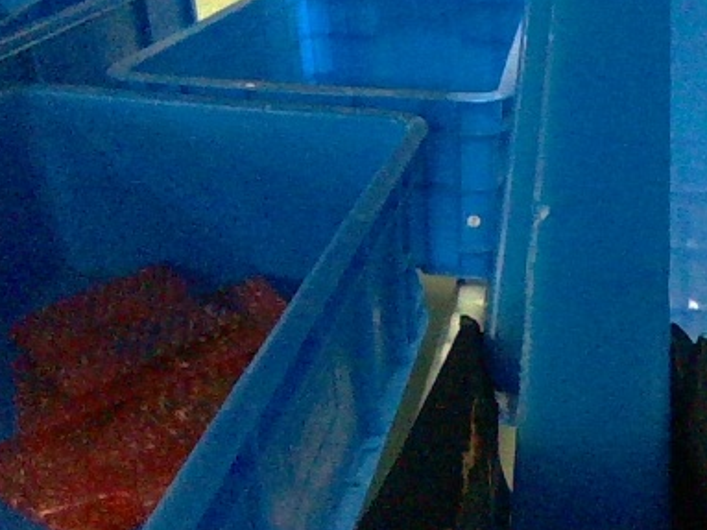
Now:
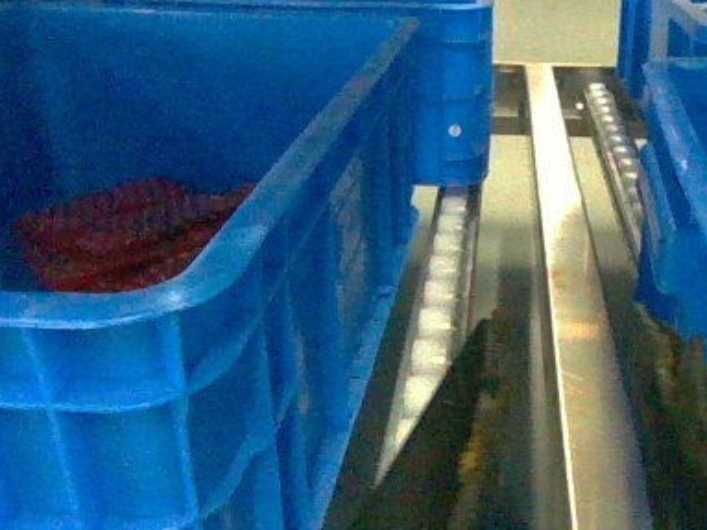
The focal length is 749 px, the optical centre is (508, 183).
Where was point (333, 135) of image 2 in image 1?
[261, 402]
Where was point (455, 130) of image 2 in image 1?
[474, 221]
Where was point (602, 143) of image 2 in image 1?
hidden
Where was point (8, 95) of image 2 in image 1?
[7, 186]
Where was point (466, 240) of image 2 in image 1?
hidden
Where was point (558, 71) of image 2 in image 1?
hidden
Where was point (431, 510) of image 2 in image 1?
on the gripper
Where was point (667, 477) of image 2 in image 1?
on the gripper
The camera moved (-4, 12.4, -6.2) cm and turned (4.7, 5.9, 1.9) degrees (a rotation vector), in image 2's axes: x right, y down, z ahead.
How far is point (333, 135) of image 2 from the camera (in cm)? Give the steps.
In image 1: (261, 402)
Lens distortion: small
Corrected for the turn = (261, 402) rotated by (-4.7, -5.9, -1.9) degrees = (172, 491)
Disparity in y = 491 - 135 = 356 px
Pixels from centre = 491 - 183 = 308 px
Depth = (focal length * move down - pixels from centre * move ahead) / disparity = (749 * 12.4 - 308 * (-6.2)) / 356 = (9287.6 - (-1909.6)) / 356 = 11197.2 / 356 = 31.5 cm
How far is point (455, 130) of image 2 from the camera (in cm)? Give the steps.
In image 1: (474, 221)
Lens distortion: small
Corrected for the turn = (474, 221) rotated by (-4.7, -5.9, -1.9) degrees = (398, 286)
Disparity in y = 286 - 130 = 156 px
Pixels from centre = 286 - 183 = 103 px
Depth = (focal length * move down - pixels from centre * move ahead) / disparity = (749 * 12.4 - 103 * (-6.2)) / 156 = (9287.6 - (-638.6)) / 156 = 9926.2 / 156 = 63.6 cm
